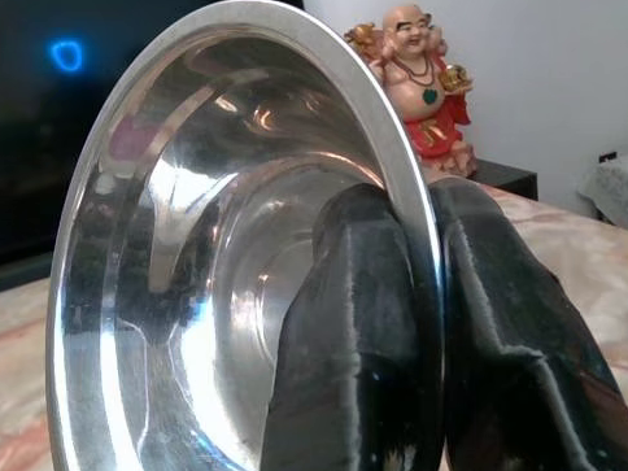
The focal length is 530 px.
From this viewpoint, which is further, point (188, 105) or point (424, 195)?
point (188, 105)

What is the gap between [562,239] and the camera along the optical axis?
55.6cm

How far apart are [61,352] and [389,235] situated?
0.439 feet

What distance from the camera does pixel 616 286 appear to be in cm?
45.4

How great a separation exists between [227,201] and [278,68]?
0.173ft

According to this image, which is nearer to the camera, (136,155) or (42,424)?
(136,155)

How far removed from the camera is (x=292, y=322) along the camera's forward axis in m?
0.07

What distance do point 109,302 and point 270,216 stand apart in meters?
0.06

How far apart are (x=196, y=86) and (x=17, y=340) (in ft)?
1.87

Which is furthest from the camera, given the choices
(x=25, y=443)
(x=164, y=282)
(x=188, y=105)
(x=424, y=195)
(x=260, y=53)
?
(x=25, y=443)

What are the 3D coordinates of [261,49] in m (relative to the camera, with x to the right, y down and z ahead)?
(-0.012, -0.043, 0.117)

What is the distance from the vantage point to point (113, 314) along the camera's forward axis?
0.17 m

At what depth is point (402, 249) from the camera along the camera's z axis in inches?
2.70

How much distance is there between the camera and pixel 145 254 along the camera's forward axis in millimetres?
171

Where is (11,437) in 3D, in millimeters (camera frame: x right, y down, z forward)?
(-241, 161, 426)

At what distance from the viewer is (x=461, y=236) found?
0.07 meters

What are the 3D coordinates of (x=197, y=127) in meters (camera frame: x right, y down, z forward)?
(-0.035, -0.032, 0.154)

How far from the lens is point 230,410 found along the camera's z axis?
157mm

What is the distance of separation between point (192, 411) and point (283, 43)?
0.11 m

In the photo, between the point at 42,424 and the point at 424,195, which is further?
the point at 42,424

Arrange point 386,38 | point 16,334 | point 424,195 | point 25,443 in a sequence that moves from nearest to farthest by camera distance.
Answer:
point 424,195, point 25,443, point 16,334, point 386,38

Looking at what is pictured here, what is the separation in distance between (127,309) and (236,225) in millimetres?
47

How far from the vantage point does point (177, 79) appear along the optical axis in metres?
0.14
